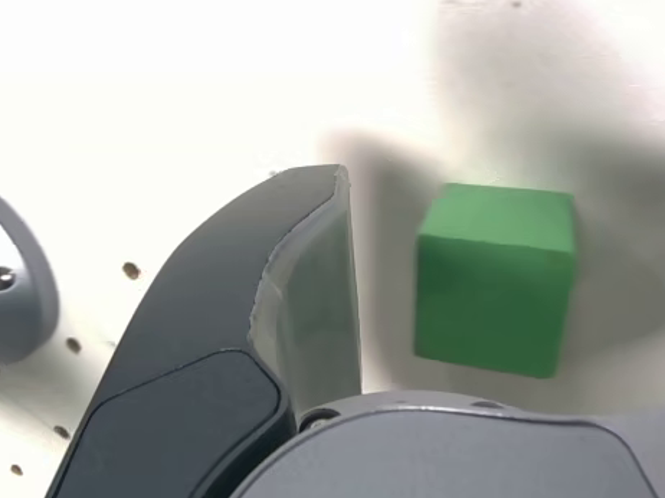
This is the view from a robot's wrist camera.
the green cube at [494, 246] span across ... 1.5 inches.
